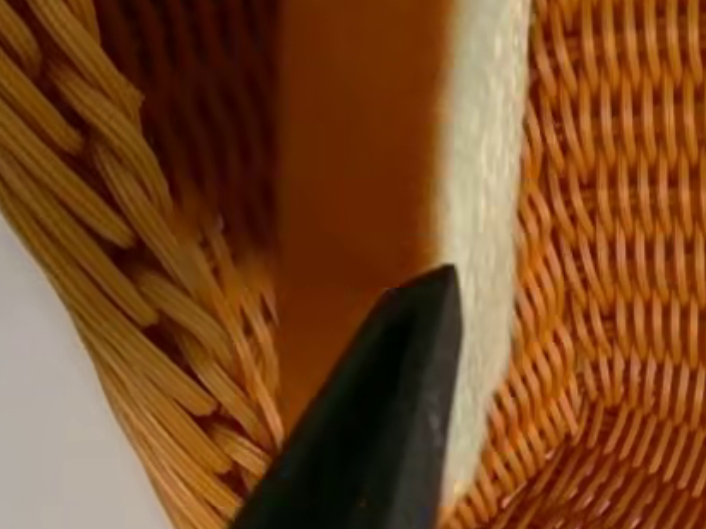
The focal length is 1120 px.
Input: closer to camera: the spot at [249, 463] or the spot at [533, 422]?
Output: the spot at [249, 463]
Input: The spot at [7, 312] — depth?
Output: 8.8 inches
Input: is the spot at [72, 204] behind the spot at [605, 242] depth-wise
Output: no
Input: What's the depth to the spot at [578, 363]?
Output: 13.4 inches
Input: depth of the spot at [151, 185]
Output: 5.1 inches
